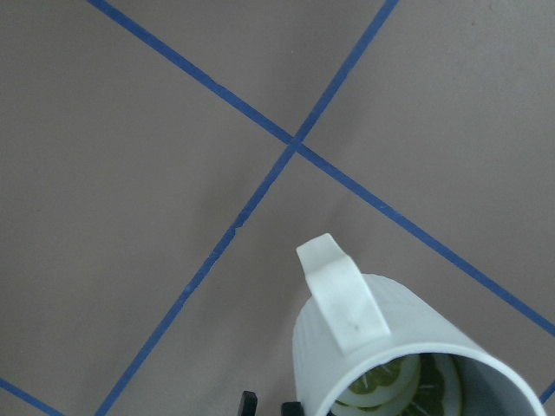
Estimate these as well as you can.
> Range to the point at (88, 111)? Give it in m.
0.384 m
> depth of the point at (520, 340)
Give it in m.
0.435 m
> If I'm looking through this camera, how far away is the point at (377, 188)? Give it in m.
0.402 m
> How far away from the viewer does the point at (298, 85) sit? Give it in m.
0.382 m
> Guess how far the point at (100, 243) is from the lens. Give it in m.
0.408 m
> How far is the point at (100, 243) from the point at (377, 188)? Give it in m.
0.285 m
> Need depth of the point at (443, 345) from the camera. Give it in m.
0.167 m
